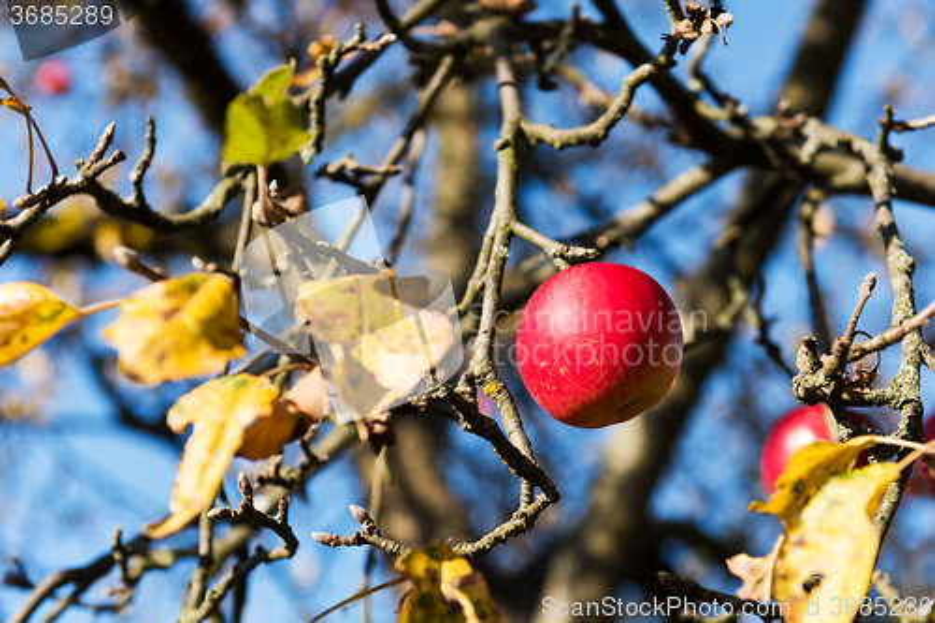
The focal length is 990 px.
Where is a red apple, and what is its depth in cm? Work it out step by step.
Location: (599, 345)
Edge pixels: (533, 397), (664, 292)
Size in the image = sqrt((664 - 533)**2 + (397 - 292)**2) = 168 px
Actual size ~ 7.0 cm
Distance = focal length * actual size / size in the image = 990 * 7.0 / 168 = 41.2 cm
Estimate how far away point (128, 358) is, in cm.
32.1
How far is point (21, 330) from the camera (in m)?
0.34
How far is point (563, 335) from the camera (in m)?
0.41
